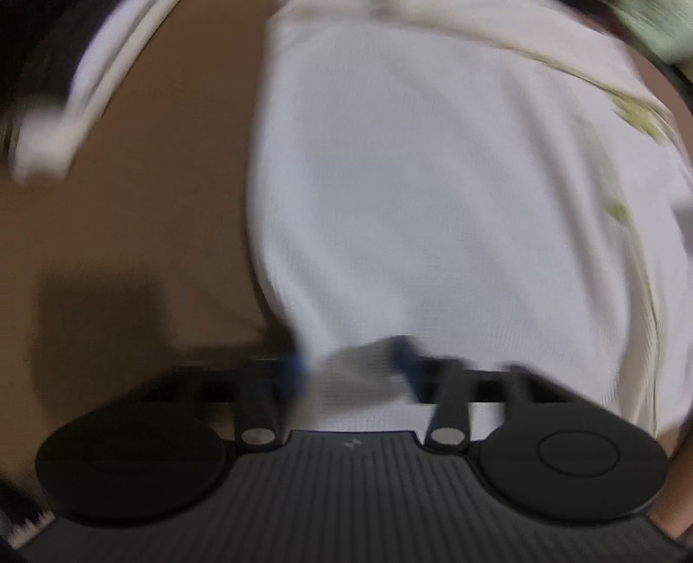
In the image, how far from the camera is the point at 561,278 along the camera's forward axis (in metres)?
0.17

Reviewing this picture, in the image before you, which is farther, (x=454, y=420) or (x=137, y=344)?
(x=137, y=344)

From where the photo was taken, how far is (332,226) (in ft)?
0.54

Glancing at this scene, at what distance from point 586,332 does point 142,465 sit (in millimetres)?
222

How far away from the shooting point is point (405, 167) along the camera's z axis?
0.577ft

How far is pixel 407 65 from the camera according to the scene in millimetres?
203

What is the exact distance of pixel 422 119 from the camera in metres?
0.19

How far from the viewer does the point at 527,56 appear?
9.13 inches

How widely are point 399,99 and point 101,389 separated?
10.10 inches

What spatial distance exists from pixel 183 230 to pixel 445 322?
0.15 metres

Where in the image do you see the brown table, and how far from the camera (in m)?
(130, 217), 0.158 m

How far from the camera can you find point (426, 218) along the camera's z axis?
16.9 centimetres

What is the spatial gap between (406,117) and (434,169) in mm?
43

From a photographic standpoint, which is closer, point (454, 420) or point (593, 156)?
point (454, 420)

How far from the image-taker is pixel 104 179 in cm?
16.4

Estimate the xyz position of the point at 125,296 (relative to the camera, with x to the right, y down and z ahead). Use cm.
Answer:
(-12.4, 0.9, 14.6)

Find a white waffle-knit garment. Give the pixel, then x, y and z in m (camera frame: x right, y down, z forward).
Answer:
(432, 194), at (0.045, -0.047, 0.173)

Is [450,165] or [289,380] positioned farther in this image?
[450,165]

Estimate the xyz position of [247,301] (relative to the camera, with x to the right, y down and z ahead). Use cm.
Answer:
(-5.1, 1.1, 15.2)
